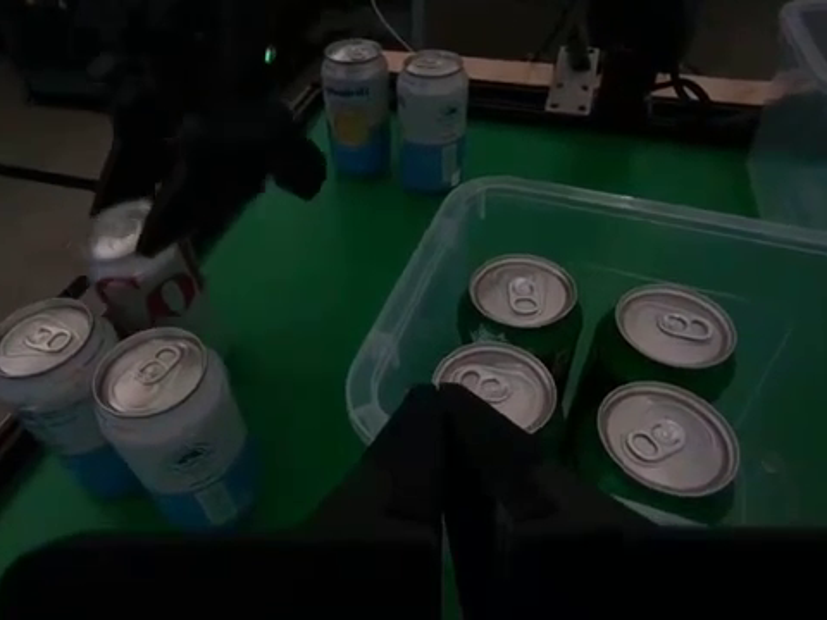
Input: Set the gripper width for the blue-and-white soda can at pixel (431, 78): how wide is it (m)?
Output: Around 0.061 metres, I'd say.
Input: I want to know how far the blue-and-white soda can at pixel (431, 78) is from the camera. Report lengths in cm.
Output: Estimated at 48.3 centimetres.
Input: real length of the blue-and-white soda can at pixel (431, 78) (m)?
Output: 0.128 metres, roughly.
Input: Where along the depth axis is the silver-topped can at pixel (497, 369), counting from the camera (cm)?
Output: The silver-topped can at pixel (497, 369) sits about 25.5 centimetres away.
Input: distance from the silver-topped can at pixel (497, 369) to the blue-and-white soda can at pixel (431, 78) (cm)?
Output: I'd say 32.5 centimetres.
